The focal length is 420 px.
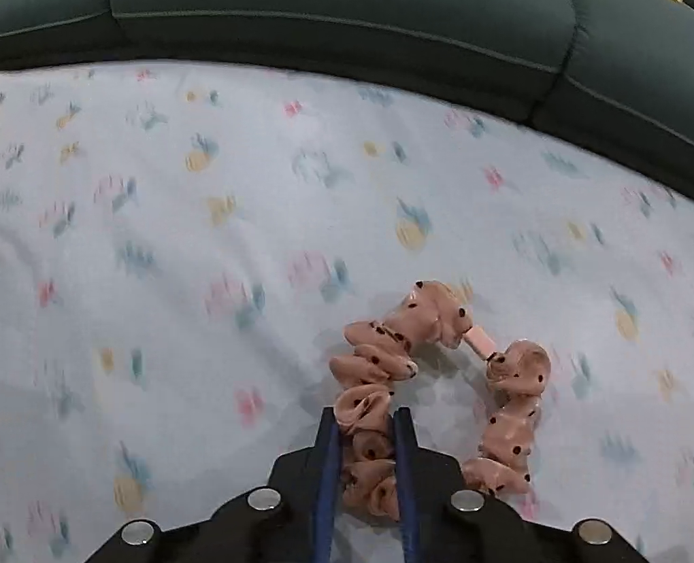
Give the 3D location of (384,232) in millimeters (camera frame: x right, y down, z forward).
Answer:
(15, -19, 162)

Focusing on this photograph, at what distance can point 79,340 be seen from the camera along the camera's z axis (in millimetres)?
133

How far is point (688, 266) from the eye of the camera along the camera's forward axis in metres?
0.165

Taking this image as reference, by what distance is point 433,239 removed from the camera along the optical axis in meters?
0.161

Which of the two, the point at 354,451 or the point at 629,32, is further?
the point at 629,32

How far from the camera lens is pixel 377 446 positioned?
113mm

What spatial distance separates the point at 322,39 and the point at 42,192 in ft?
1.523

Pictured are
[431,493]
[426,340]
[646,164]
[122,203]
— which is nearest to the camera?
[431,493]

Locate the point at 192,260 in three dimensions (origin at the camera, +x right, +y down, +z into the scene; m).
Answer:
(-0.058, -0.008, 0.151)

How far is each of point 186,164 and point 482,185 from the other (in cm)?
13.1

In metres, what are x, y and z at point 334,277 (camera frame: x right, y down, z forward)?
(-0.005, -0.002, 0.151)

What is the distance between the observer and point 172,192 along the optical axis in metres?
0.165

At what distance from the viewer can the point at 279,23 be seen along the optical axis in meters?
0.498

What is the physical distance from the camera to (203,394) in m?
0.129

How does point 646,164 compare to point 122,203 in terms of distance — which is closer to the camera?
point 122,203

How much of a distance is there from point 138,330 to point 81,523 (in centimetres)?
7.3

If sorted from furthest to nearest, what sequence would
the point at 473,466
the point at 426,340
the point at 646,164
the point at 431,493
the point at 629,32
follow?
the point at 646,164 → the point at 629,32 → the point at 426,340 → the point at 473,466 → the point at 431,493

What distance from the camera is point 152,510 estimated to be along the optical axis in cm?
10.9

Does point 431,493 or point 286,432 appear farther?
point 286,432

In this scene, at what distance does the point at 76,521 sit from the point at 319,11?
0.580m

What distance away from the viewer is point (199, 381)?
0.428ft

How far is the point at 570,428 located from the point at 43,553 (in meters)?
0.197

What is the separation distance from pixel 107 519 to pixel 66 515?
0.018 meters
